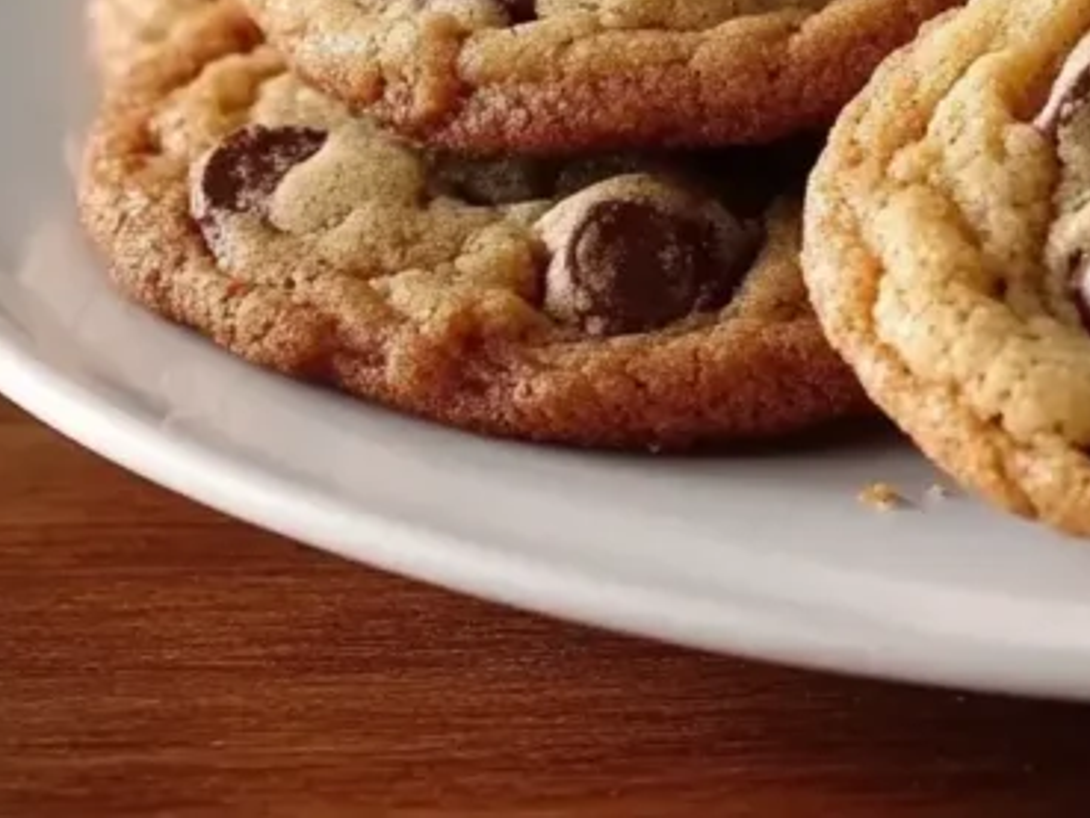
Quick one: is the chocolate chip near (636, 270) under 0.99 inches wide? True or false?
True
